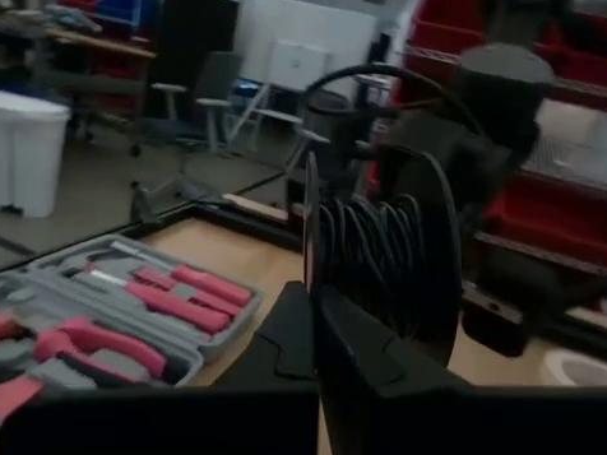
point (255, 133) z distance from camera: 16.4 ft
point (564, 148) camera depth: 6.9 ft
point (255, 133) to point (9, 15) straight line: 8.7 ft
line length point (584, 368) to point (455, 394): 1.8 ft
